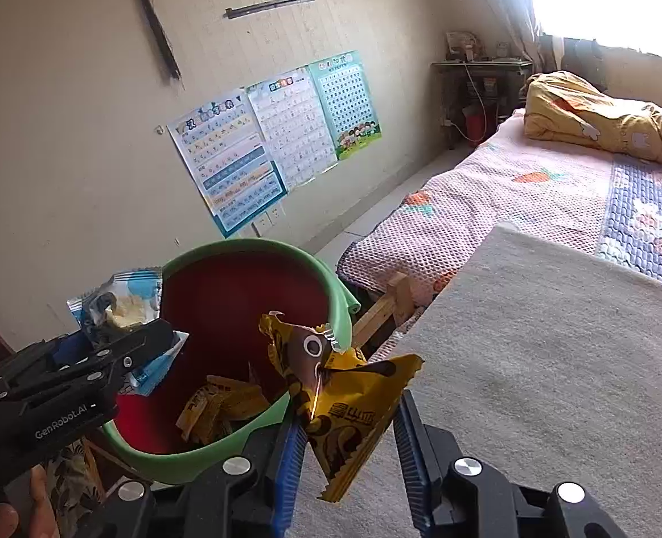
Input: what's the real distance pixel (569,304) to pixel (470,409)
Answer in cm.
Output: 13.7 centimeters
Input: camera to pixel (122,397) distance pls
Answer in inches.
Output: 11.2 inches
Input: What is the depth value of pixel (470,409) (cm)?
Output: 21.7 centimeters
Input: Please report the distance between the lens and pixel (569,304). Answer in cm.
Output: 25.5 centimeters
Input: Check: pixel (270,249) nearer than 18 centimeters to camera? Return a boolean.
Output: false
